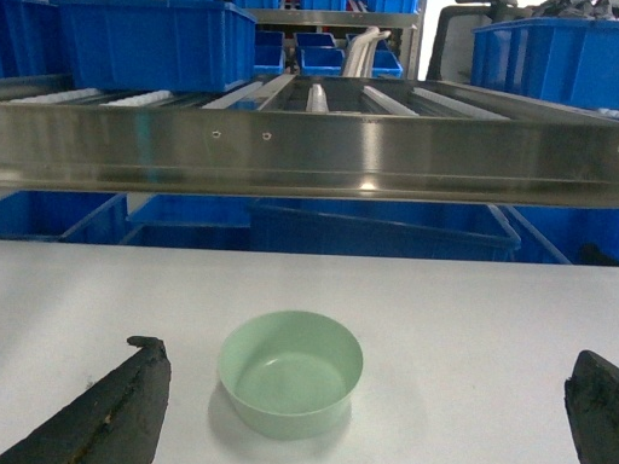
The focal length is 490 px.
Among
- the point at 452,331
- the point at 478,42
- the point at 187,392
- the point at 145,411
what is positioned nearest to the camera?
the point at 145,411

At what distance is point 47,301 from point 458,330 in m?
0.440

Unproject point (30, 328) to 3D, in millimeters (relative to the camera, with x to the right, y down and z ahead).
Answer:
(-278, 96, 486)

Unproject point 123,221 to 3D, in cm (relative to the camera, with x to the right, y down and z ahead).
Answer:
(-57.2, -3.1, 151.5)

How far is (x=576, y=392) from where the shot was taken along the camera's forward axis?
95 millimetres

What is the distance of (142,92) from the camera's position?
101.7cm

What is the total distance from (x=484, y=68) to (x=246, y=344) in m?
1.024

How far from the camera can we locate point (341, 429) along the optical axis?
1.254 ft

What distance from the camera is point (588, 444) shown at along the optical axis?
0.089m

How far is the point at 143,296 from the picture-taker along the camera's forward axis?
53.4 centimetres

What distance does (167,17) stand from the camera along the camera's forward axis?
3.106ft

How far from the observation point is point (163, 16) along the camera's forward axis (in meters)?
0.946

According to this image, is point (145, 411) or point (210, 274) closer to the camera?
point (145, 411)

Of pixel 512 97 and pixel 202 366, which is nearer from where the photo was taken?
pixel 202 366

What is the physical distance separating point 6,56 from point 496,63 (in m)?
1.017

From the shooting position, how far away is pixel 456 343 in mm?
477

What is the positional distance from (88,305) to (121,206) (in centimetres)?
104.1

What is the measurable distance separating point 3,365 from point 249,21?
92.9 centimetres

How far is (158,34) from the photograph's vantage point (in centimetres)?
96.0

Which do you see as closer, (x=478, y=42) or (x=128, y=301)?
(x=128, y=301)

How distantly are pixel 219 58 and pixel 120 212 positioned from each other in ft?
2.318

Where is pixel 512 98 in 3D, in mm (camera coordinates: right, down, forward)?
(367, -242, 871)

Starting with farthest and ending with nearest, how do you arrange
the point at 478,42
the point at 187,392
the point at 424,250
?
the point at 478,42
the point at 424,250
the point at 187,392
